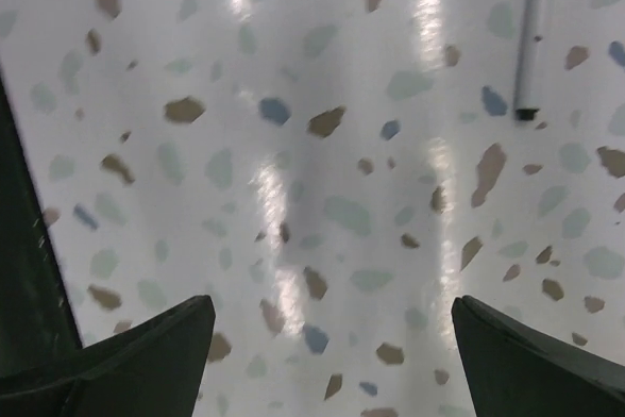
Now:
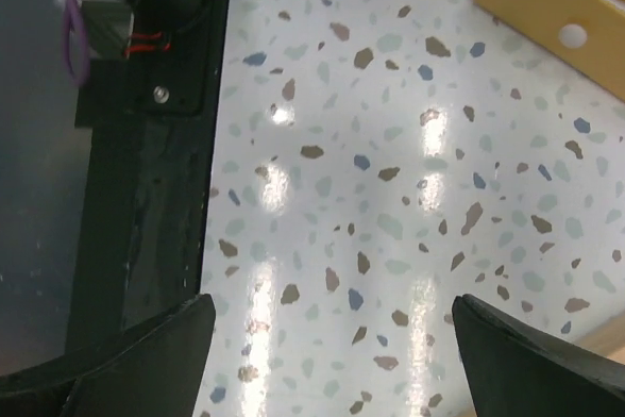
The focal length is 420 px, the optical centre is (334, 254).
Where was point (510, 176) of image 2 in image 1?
[554, 78]
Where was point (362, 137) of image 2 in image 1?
[265, 62]
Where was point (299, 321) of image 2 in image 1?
[241, 382]
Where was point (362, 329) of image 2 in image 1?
[336, 378]
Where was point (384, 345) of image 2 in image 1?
[372, 394]
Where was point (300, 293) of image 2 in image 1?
[231, 343]
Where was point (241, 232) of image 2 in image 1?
[116, 269]
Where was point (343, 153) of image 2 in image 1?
[239, 101]
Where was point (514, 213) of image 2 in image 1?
[566, 150]
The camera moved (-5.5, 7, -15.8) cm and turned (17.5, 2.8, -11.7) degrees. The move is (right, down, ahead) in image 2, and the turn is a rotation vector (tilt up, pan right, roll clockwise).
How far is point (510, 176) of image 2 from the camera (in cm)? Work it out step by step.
Match in image 1: (554, 78)
Lens distortion: small
Without the rotation = (554, 78) rotated by (-17.5, -2.8, 11.7) degrees = (532, 258)
Parallax in y = 258 - 176 = 82 px
Pixels from centre = 258 - 254 = 4 px
Depth = (focal length * move down - pixels from centre * move ahead) / parallax = (420 * 7 - 4 * (-15.8)) / 82 = (2940 - (-63.2)) / 82 = 3003.2 / 82 = 36.6 cm
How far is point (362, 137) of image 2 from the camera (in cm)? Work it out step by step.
Match in image 1: (265, 62)
Lens distortion: small
Without the rotation = (265, 62) rotated by (-17.5, -2.8, 11.7) degrees = (276, 190)
Parallax in x = 276 - 362 = -86 px
Pixels from centre = 276 - 334 = -58 px
Depth = (focal length * move right - pixels from centre * move ahead) / parallax = (420 * (-5.5) - (-58) * (-15.8)) / (-86) = (-2310 - 916.4) / (-86) = -3226.4 / (-86) = 37.5 cm
